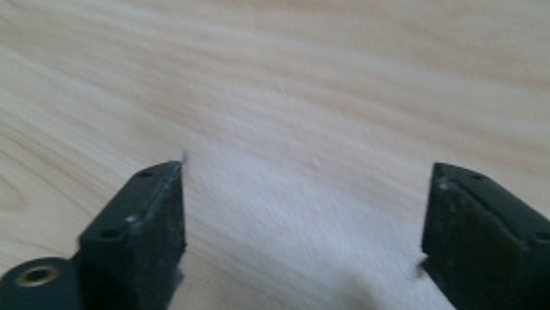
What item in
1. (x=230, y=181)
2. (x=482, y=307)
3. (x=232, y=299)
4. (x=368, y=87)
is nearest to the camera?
(x=482, y=307)

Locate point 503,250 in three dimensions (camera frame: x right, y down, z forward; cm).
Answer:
(3.9, 1.6, 7.2)

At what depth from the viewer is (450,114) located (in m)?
0.157

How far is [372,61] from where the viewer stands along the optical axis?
167mm

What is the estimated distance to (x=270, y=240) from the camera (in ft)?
0.412

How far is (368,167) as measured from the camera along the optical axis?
142 millimetres

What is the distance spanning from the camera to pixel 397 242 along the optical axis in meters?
0.128

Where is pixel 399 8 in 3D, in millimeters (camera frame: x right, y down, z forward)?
(53, -62, 185)

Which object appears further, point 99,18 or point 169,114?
point 99,18

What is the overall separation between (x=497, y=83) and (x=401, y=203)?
0.230ft

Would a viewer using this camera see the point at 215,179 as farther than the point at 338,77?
No

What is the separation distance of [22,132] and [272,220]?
8.7 centimetres

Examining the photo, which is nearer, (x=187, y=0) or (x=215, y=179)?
(x=215, y=179)

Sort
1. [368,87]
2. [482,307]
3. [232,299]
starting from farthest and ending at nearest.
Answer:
[368,87] > [232,299] > [482,307]

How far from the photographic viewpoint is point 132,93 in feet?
0.494

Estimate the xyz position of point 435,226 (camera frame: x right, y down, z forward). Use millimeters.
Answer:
(36, 16, 96)

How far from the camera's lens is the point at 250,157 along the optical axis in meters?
0.141

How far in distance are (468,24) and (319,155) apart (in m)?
0.096

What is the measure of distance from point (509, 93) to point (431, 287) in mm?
88

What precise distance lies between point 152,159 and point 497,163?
116 mm

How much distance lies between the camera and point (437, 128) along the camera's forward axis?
6.02 inches

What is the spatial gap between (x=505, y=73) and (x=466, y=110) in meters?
0.028

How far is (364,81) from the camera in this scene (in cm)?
16.2
